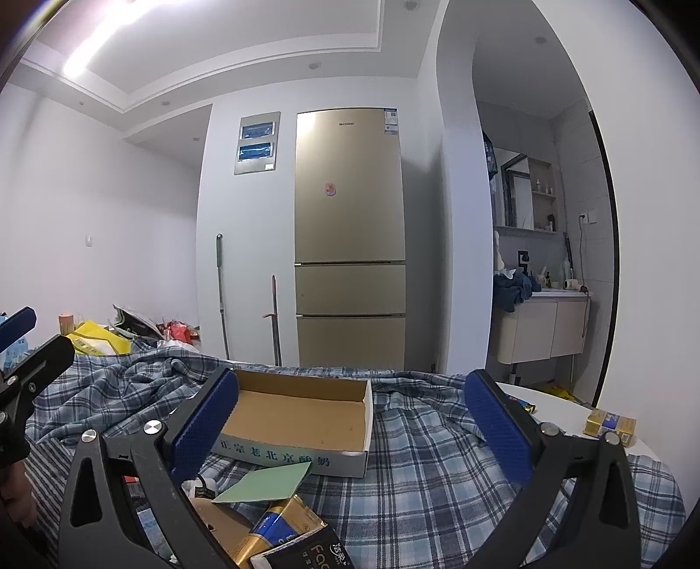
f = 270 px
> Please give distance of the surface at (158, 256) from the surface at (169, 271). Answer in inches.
10.7 inches.
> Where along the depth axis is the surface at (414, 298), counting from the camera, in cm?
172.3 centimetres.
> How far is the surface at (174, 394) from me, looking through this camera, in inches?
14.0 inches.
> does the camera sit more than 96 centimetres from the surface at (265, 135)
Yes.
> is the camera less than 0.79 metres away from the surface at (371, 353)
No.
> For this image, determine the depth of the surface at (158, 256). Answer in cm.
269.9 centimetres.
